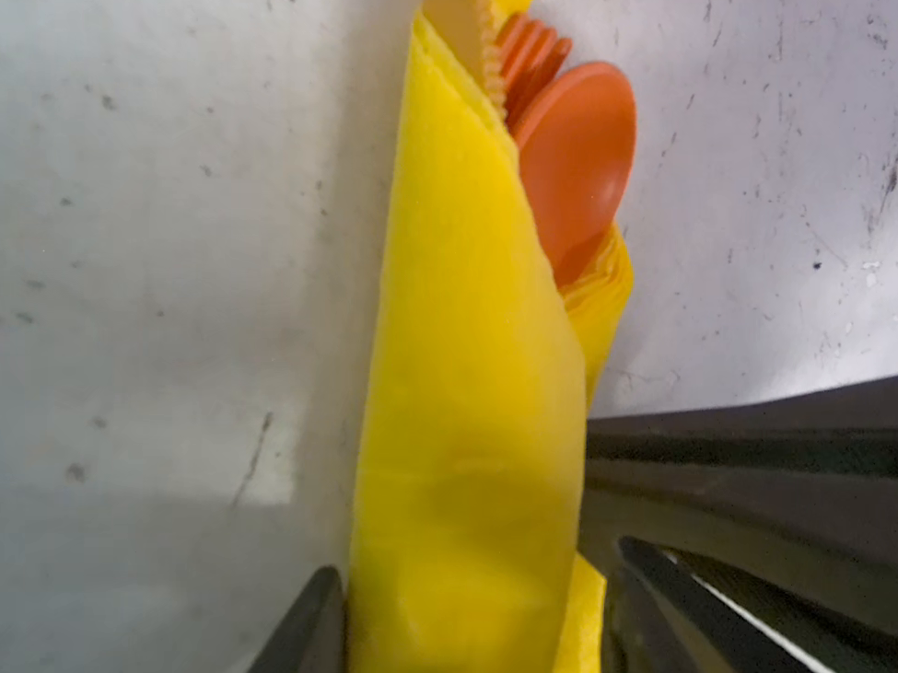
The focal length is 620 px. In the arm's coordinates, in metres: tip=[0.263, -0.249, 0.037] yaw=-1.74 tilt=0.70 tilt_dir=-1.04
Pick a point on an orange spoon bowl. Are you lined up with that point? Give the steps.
Orange spoon bowl: pixel (561, 155)
Where the gripper would land if lowered vertically: (475, 611)
Gap right in the image ~ 0.020 m
Gap up in the image ~ 0.066 m
Image right, in the arm's axes = (cos(yaw), sin(yaw)) = (cos(-1.74), sin(-1.74)) = (-0.168, -0.986)
Image up, in the arm's axes = (-sin(yaw), cos(yaw)) = (0.986, -0.168)
Move = gap right * image right + gap up * image up = 0.020 * (-0.168, -0.986) + 0.066 * (0.986, -0.168) = (0.062, -0.031) m
Target = tip + move = (0.263, -0.249) + (0.062, -0.031) = (0.325, -0.280) m
Distance to move = sqrt(0.062**2 + (-0.031)**2) = 0.069 m
Lined up (within 0.02 m)? 0.069 >= 0.02, so no
